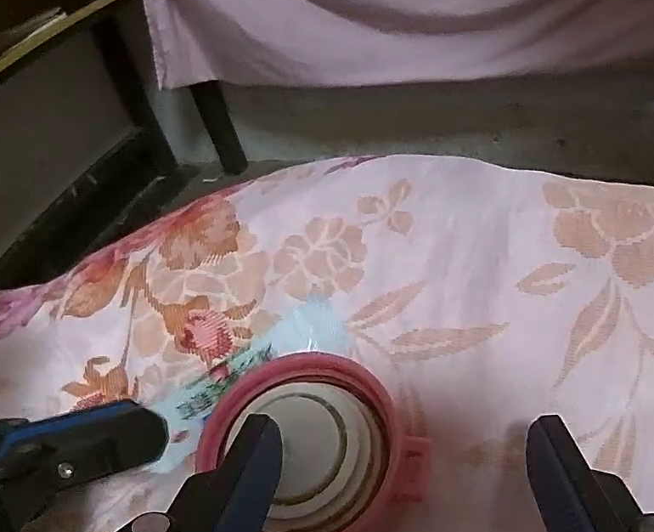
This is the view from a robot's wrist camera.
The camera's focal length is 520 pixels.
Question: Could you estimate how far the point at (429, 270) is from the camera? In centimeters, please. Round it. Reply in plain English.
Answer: That's 16 cm.

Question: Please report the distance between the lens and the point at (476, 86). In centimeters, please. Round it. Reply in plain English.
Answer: The camera is 93 cm from the point at (476, 86).

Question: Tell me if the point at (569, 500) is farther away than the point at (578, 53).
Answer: no

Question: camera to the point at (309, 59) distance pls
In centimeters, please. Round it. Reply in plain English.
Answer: That's 94 cm.

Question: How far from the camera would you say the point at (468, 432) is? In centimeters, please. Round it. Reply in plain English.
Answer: 13 cm, roughly.

